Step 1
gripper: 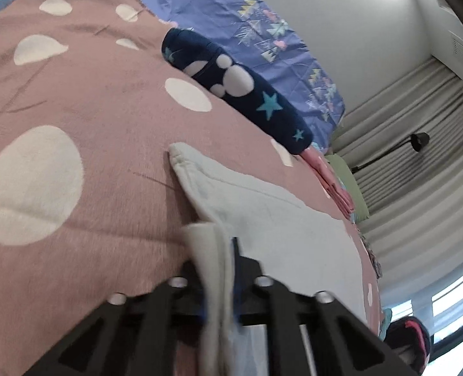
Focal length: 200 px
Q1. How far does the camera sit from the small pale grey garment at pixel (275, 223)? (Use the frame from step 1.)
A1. I'd estimate 179 millimeters.

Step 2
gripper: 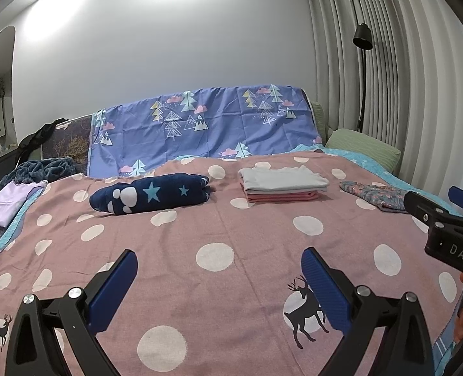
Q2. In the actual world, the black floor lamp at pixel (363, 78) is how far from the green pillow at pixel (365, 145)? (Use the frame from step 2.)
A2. roughly 546 millimeters

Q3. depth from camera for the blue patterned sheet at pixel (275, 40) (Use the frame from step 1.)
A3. It's roughly 807 millimeters from the lens.

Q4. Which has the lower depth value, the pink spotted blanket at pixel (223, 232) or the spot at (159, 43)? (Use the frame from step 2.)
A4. The pink spotted blanket at pixel (223, 232) is closer to the camera.

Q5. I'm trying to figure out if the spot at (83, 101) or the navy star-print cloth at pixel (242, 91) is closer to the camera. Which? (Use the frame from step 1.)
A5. The spot at (83, 101) is closer.

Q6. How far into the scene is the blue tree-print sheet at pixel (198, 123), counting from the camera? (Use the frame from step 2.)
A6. It's about 1142 millimeters away.

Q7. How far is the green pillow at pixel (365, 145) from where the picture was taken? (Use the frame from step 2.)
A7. Its depth is about 1024 millimeters.

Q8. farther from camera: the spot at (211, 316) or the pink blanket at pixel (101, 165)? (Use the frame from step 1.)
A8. I'd go with the pink blanket at pixel (101, 165).

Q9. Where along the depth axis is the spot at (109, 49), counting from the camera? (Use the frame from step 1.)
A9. Maybe 164 millimeters.

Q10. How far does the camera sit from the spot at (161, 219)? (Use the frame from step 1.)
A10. About 109 millimeters from the camera.

